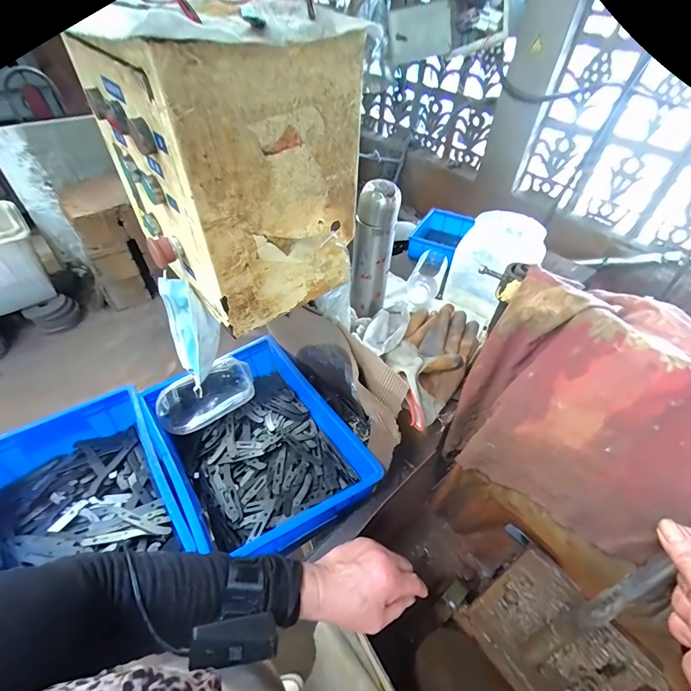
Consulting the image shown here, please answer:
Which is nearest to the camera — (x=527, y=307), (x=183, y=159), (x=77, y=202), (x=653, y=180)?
(x=183, y=159)

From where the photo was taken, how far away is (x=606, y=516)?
14.36 inches

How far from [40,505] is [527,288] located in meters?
0.884

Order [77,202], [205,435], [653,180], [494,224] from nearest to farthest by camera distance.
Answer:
1. [494,224]
2. [205,435]
3. [77,202]
4. [653,180]

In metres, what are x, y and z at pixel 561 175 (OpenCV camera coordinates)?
(1.280, -1.011, 2.128)

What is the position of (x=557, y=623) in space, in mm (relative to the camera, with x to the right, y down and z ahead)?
(244, 320, 413)

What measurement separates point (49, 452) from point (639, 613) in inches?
37.14

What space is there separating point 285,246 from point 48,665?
0.387m

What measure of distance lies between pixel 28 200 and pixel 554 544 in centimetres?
253.3

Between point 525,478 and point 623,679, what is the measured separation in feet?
0.761

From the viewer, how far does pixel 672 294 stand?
1.850m

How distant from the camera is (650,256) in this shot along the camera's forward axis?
70.56 inches

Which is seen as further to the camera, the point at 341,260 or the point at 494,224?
the point at 494,224

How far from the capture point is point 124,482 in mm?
682

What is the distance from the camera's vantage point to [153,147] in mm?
335

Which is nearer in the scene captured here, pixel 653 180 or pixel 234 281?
pixel 234 281

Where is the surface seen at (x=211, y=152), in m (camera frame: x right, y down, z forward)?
(-0.115, -0.166, 0.307)

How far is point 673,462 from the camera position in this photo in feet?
1.116

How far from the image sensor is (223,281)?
395mm

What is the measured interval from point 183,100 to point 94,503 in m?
0.697

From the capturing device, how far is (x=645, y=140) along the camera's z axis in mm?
1763

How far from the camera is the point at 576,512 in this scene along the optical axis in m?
0.385

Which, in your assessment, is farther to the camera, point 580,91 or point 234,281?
point 580,91
